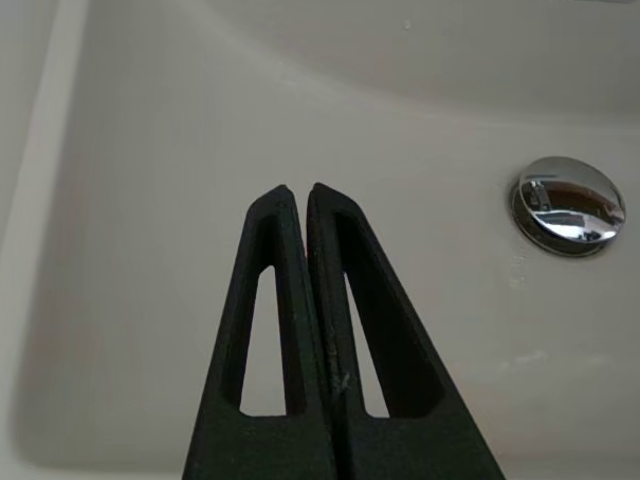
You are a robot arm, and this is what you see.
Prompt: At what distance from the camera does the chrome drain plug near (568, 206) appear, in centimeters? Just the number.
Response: 45.1

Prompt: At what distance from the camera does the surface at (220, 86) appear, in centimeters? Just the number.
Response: 43.6

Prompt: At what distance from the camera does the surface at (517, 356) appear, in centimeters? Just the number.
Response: 39.8

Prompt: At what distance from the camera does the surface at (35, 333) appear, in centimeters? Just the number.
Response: 22.1

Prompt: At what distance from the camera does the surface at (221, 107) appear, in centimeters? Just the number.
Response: 43.2

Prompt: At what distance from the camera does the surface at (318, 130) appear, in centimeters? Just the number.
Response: 46.0

